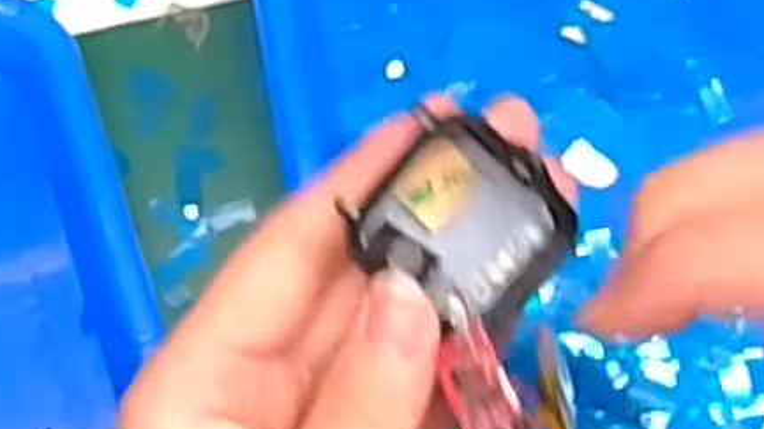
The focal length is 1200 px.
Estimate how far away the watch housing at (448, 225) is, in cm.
24.4
